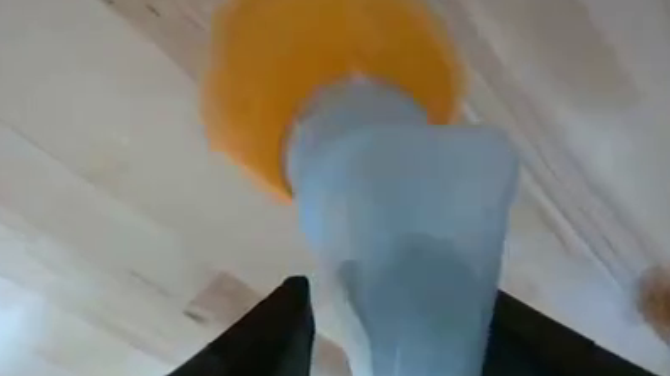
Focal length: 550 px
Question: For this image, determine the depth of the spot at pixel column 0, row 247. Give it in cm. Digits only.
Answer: 34.2

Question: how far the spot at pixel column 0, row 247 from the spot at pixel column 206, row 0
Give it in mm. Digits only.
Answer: 200

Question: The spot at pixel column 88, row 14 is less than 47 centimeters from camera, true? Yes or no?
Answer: Yes.

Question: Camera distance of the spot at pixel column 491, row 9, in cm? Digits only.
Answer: 31.5

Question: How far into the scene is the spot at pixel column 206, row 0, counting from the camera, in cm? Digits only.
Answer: 29.1

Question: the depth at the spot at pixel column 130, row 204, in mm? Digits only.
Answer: 341

